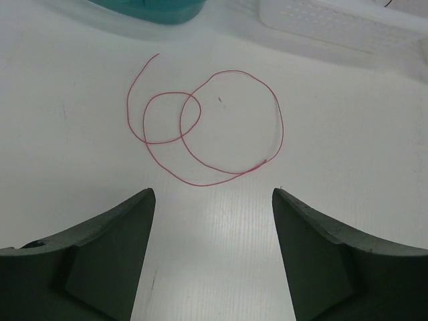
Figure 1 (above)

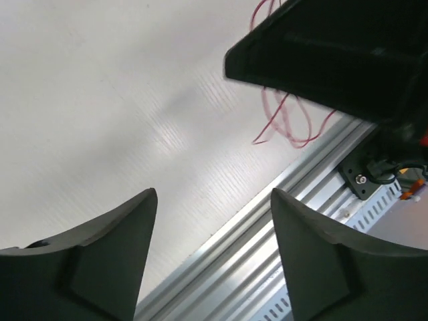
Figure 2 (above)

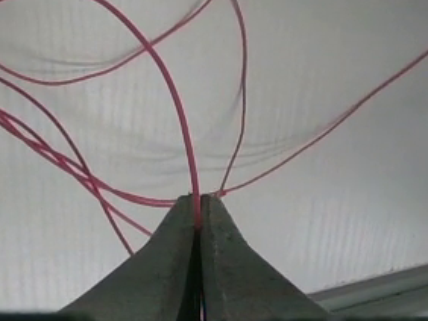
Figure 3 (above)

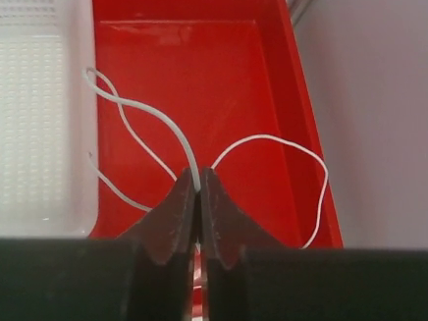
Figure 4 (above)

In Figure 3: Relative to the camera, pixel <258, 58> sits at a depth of 25.2 centimetres.
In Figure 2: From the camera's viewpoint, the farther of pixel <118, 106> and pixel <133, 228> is pixel <118, 106>.
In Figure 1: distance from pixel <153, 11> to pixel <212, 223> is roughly 24.4 centimetres
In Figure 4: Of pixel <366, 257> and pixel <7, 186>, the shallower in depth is pixel <366, 257>.
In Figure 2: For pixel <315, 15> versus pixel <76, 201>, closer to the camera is pixel <315, 15>.
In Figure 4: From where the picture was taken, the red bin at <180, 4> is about 56.4 centimetres away.
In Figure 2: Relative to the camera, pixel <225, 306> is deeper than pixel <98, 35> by 6.2 centimetres.
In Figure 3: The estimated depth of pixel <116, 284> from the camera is 8.7 centimetres.
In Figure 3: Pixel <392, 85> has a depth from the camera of 29.3 centimetres.
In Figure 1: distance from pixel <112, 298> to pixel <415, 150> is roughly 43.5 centimetres
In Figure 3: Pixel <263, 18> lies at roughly 24.5 centimetres from the camera.
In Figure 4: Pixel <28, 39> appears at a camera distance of 53.2 centimetres.
